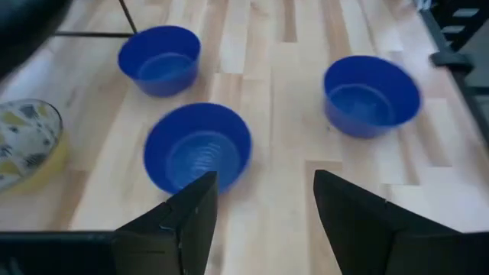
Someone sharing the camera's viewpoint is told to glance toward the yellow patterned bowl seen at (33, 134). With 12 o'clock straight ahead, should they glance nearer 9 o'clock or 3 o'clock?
9 o'clock
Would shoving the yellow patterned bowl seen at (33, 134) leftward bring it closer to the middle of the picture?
No
